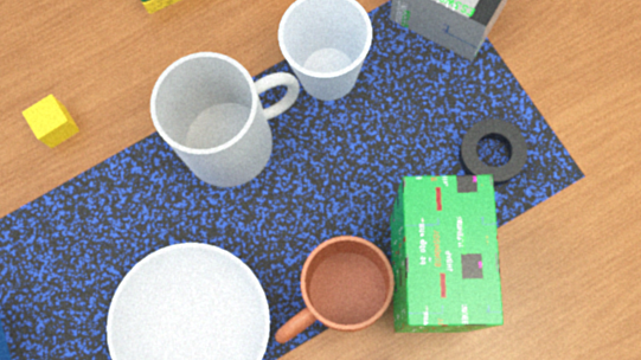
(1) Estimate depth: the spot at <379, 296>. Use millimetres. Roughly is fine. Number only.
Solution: 625
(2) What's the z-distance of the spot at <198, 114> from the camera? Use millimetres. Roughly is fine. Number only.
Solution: 671
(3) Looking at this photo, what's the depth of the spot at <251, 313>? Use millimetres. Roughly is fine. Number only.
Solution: 613
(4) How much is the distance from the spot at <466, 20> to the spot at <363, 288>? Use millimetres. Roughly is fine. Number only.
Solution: 248
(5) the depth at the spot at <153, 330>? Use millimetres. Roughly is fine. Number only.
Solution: 622
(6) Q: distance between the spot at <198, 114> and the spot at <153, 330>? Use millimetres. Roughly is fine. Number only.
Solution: 202
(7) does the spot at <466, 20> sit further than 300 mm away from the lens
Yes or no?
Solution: Yes
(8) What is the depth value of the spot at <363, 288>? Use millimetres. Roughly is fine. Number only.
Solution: 628
